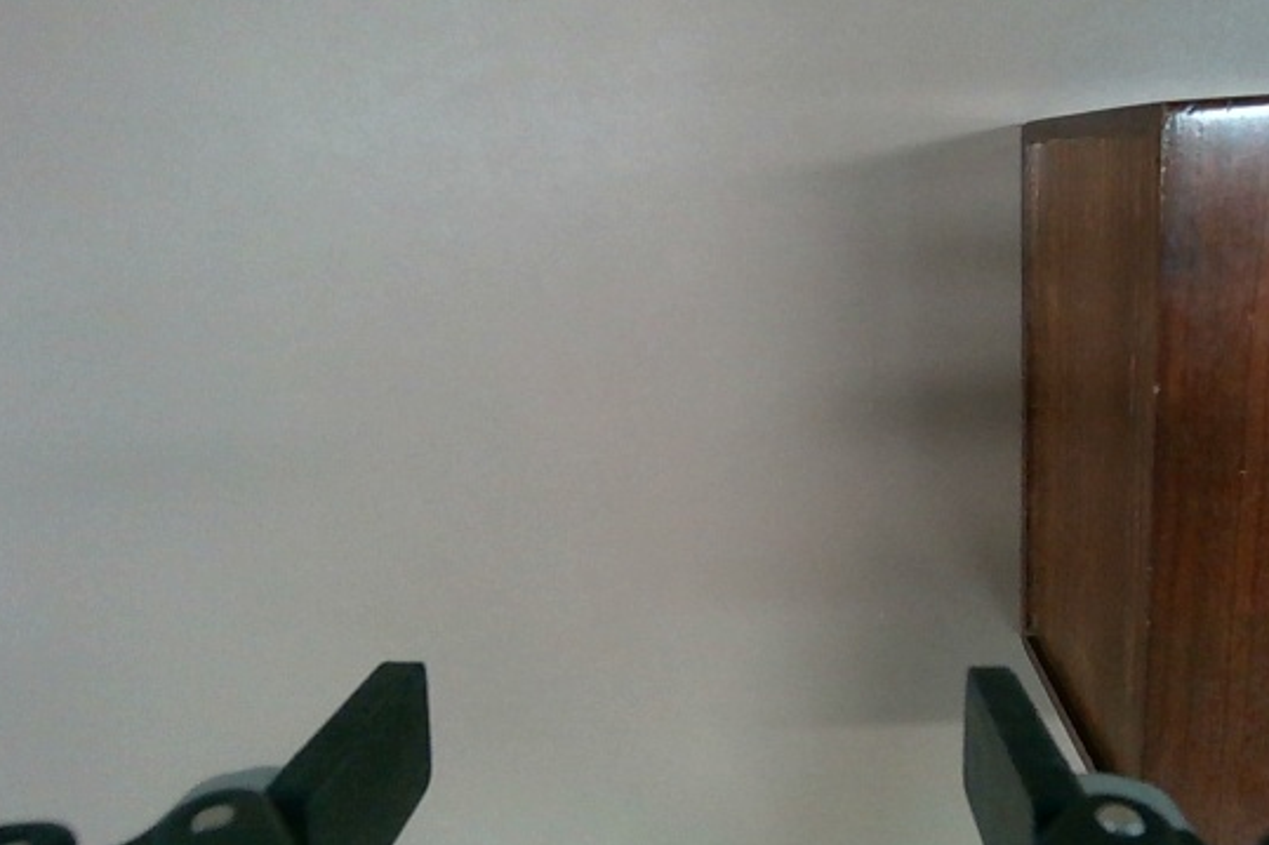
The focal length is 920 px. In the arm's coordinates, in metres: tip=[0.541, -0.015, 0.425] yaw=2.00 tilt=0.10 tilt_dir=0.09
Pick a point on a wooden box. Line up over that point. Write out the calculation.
Wooden box: pixel (1260, 278)
Going straight down, the gripper lands at: (760, 343)
Error right in the picture ~ 0.207 m
Error up in the picture ~ 0.057 m
Picture right, in the arm's axes = (cos(yaw), sin(yaw)) = (cos(2.00), sin(2.00)) = (-0.416, 0.909)
Picture up, in the arm's axes = (-sin(yaw), cos(yaw)) = (-0.909, -0.416)
Move = error right * picture right + error up * picture up = 0.207 * (-0.416, 0.909) + 0.057 * (-0.909, -0.416) = (-0.138, 0.164) m
Target = tip + move = (0.541, -0.015) + (-0.138, 0.164) = (0.403, 0.149) m
Distance to move = sqrt((-0.138)**2 + 0.164**2) = 0.214 m
Already lined up (within 0.02 m)? 0.214 >= 0.02, so no
